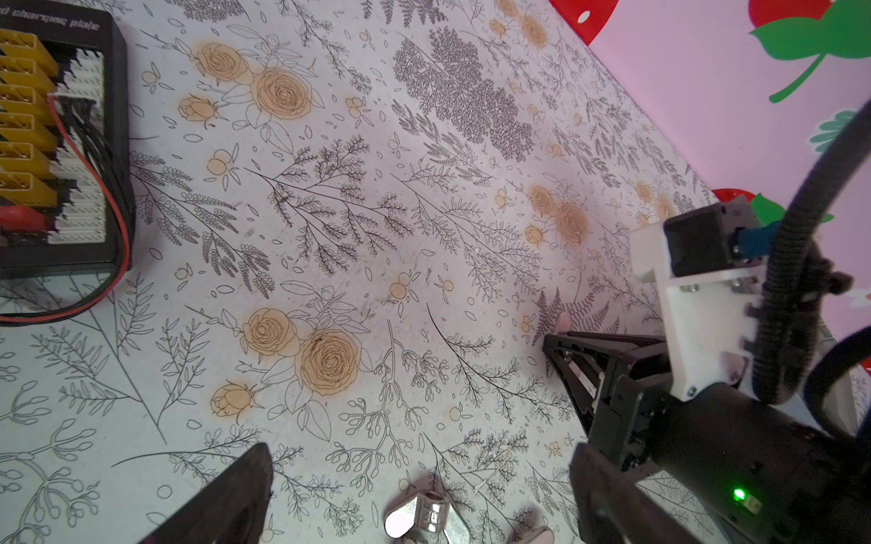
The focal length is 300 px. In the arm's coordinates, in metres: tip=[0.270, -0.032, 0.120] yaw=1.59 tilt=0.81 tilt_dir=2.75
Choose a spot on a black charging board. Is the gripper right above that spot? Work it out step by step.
Black charging board: at (68, 27)
Spot straight below the gripper: (350, 416)
Gap right in the picture ≈ -0.166 m
Gap up in the picture ≈ 0.197 m
Picture right, in the arm's axes = (cos(yaw), sin(yaw)) = (cos(1.59), sin(1.59)) = (-0.019, 1.000)
Picture up, in the arm's axes = (-sin(yaw), cos(yaw)) = (-1.000, -0.019)
Move = gap right · picture right + gap up · picture up = -0.166 · (-0.019, 1.000) + 0.197 · (-1.000, -0.019) = (-0.194, -0.170) m
Target = tip + move = (0.270, -0.032) + (-0.194, -0.170) = (0.076, -0.202) m
Distance to move = √((-0.194)² + (-0.170)²) = 0.258 m
Lined up (within 0.02 m)? 0.258 ≥ 0.02, so no
